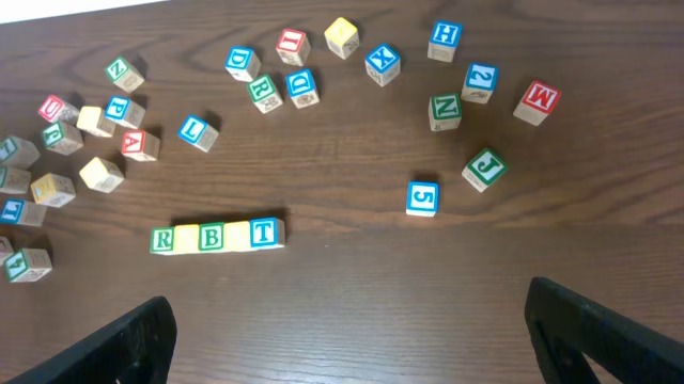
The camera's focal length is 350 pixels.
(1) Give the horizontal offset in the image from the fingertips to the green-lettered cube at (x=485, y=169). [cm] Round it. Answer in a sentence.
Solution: In the left-right direction, the green-lettered cube at (x=485, y=169) is displaced from the claw by 15 cm right.
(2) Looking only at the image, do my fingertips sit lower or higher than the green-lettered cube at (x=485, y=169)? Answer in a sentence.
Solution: In the image, the fingertips appear lower than the green-lettered cube at (x=485, y=169).
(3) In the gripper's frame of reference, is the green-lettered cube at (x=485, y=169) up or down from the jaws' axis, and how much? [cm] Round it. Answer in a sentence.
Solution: The up/down offset of the green-lettered cube at (x=485, y=169) from the tool axis, in the gripper frame, is 6 cm down.
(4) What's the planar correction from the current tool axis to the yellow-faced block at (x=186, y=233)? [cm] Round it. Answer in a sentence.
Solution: Aligning the claw with the yellow-faced block at (x=186, y=233) in the gripper's frame takes 17 cm left and 13 cm down.
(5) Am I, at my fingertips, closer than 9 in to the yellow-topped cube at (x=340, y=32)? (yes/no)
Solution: No.
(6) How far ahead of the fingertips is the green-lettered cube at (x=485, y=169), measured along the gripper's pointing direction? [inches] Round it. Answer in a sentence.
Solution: In the pointing direction, the distance still to close between the jaws and the green-lettered cube at (x=485, y=169) is 10 in.
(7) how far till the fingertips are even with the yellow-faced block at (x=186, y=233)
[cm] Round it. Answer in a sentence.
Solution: In the pointing direction, the distance still to close between the jaws and the yellow-faced block at (x=186, y=233) is 26 cm.
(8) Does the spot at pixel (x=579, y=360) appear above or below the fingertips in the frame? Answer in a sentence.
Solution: The spot at pixel (x=579, y=360) appears below the fingertips in the frame.
